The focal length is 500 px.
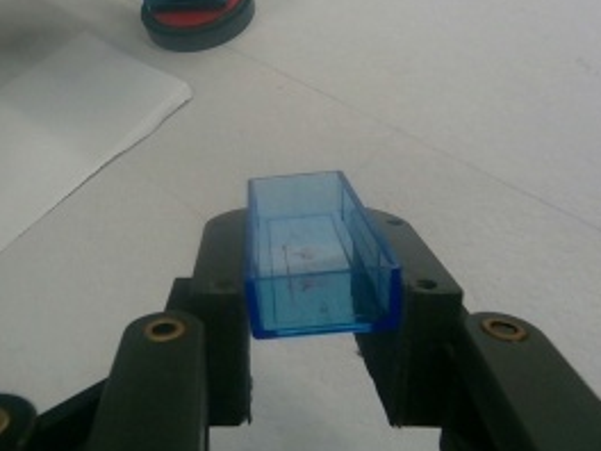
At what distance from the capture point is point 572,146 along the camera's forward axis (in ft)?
0.723

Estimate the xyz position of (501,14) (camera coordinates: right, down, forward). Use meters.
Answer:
(0.107, -0.113, 0.272)

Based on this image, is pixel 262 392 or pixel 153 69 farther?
pixel 153 69

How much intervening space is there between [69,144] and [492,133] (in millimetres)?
208

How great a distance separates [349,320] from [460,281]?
0.397 ft

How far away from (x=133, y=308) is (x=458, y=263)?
0.426 ft

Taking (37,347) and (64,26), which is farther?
(64,26)

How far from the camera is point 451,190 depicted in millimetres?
214

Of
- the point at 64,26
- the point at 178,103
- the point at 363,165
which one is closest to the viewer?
the point at 363,165

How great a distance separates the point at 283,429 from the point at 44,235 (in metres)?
0.140

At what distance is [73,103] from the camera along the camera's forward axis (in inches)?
10.54

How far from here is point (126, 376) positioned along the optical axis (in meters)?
0.060

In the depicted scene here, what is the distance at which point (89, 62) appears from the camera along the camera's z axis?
287 millimetres

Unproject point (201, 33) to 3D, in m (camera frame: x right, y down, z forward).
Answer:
(-0.056, -0.108, 0.274)

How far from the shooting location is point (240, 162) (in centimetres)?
23.3

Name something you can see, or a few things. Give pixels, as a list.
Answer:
- clear blue stamp cap (319, 251)

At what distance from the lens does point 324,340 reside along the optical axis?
18.3 centimetres

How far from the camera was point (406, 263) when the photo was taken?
0.273 ft
